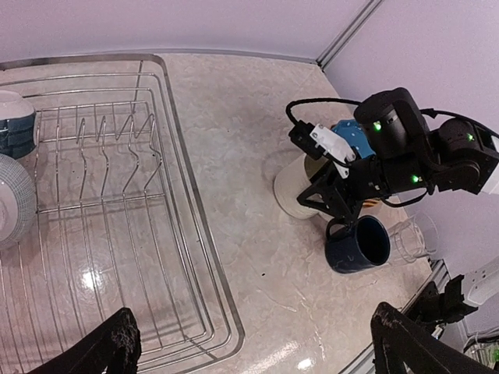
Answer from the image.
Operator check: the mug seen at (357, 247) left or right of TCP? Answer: Right, that's it.
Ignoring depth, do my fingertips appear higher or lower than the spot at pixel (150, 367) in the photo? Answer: The fingertips are higher in the photo.
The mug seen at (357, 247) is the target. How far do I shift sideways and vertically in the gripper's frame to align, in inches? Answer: Move 6.6 in to the right and 6.8 in down.
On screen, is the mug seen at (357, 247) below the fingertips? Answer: No.
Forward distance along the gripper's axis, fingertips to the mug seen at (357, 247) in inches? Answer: Something like 10.1 in.
